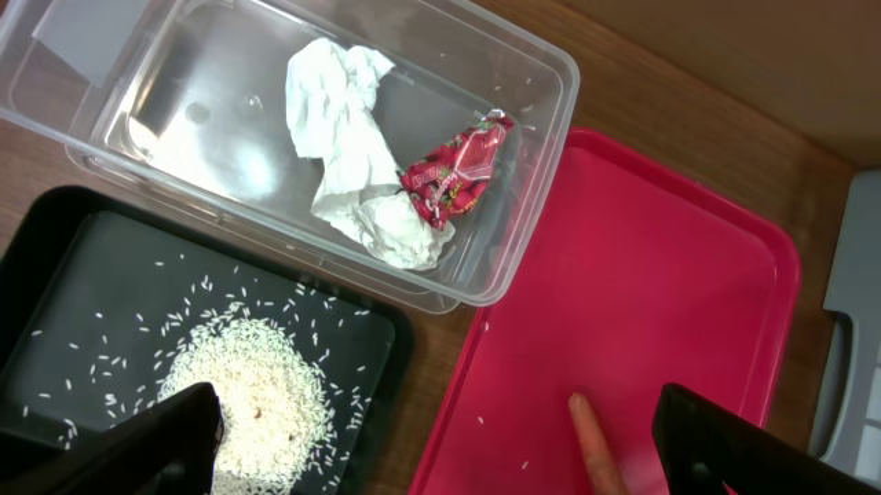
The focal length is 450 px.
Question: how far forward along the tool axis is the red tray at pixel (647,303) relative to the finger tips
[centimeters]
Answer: 28.0

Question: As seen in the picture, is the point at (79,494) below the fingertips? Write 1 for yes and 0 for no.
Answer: 1

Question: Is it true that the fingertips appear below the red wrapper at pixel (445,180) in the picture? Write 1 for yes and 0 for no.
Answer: 1

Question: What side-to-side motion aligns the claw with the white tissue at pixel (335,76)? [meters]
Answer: left: 0.080

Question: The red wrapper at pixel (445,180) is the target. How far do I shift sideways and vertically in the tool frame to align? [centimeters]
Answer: right: 0.3 and down: 3.5

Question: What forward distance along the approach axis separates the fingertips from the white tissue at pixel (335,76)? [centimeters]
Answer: 28.6

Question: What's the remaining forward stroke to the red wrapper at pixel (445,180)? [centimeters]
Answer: 27.1

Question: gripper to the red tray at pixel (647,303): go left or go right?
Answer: right

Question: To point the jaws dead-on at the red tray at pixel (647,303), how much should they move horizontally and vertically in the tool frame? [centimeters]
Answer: right: 19.2 and down: 15.6

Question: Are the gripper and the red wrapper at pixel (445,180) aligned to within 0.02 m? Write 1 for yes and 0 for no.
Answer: 0

